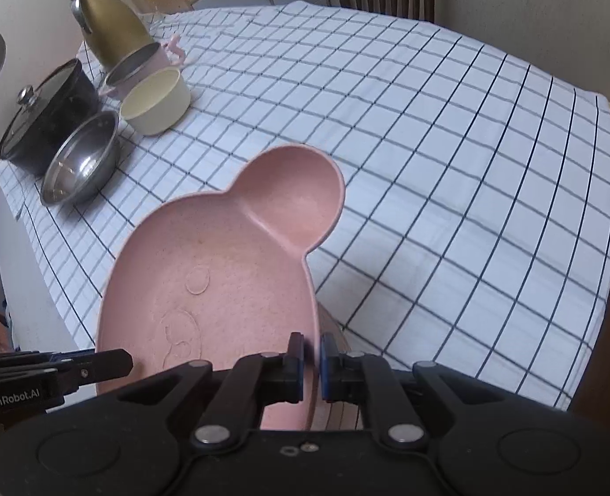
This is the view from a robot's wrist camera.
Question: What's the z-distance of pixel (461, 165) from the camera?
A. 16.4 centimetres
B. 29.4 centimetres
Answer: B.

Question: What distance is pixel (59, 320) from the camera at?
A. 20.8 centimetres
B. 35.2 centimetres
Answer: B.

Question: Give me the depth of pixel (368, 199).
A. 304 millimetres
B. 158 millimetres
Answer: A.

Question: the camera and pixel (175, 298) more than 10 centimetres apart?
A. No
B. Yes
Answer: B.

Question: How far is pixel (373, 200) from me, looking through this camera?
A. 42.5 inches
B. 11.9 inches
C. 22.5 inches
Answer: B.

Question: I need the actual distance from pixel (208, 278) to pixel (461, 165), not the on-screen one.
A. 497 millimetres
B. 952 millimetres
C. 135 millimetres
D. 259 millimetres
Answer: D.

